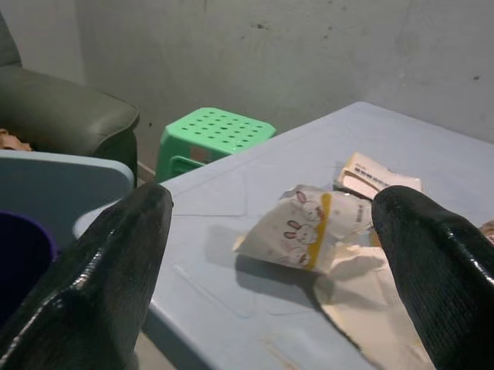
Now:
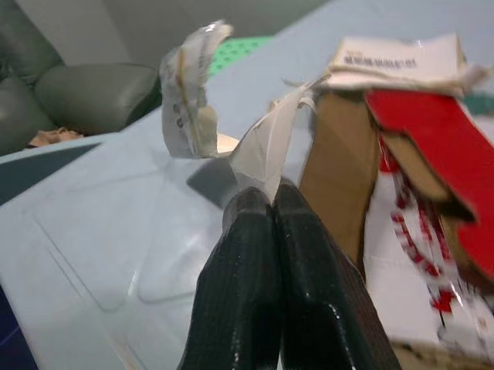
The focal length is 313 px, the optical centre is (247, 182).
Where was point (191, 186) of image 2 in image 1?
hidden
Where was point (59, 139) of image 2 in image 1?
[4, 142]
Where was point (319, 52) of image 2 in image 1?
[326, 154]
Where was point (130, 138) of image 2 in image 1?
[199, 184]
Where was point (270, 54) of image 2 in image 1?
[289, 144]
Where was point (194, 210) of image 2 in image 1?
hidden
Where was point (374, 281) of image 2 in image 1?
hidden
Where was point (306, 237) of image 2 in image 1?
on the gripper
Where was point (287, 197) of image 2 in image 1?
on the gripper
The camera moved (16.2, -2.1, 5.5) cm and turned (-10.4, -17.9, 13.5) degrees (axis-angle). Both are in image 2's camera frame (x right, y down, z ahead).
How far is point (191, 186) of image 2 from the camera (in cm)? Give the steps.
Same point in image 1: hidden, so can't triangulate
Estimated depth ~ 22.6 cm
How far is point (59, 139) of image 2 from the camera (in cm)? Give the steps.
Same point in image 1: (4, 142)
Lens distortion: small
With the camera's turn undone = (4, 142) rotated by (10.4, 17.9, -13.5) degrees = (122, 134)
Shift in x = 122 - 59 = 63 px
Pixels from centre = 122 - 247 = -125 px
Depth = (focal length * move right - pixels from centre * move ahead) / shift = (313 * 16.2 - (-125) * 5.5) / 63 = (5070.6 - (-687.5)) / 63 = 5758.1 / 63 = 91.4 cm
